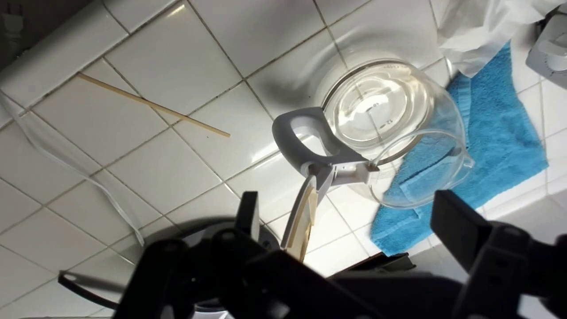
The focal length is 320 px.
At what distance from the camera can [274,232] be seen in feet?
1.818

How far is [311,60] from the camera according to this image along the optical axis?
0.382 m

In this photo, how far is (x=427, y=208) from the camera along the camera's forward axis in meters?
0.544

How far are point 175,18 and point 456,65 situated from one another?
0.327 metres

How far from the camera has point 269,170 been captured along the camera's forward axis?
0.471 meters

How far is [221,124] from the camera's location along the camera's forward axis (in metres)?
0.415

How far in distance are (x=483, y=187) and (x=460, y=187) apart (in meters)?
0.046

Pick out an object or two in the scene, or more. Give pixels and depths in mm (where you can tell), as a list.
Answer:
- grey handle [301,142]
- raised lid [303,222]
- thin stick [156,106]: 389 mm
- blue towel [500,133]: 464 mm

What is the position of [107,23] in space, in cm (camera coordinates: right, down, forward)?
(-18.2, -14.2, 33.2)

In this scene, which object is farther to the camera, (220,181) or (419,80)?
(220,181)

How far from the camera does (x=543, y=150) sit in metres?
0.504

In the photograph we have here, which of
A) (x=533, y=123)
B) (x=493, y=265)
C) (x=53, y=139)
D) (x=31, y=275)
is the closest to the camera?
(x=493, y=265)

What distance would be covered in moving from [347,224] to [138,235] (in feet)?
1.124

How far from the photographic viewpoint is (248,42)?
14.17 inches

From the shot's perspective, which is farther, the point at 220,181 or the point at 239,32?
the point at 220,181

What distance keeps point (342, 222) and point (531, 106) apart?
32.6 centimetres

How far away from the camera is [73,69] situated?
1.164ft

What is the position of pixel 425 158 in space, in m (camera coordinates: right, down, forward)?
(0.208, -0.005, 0.483)
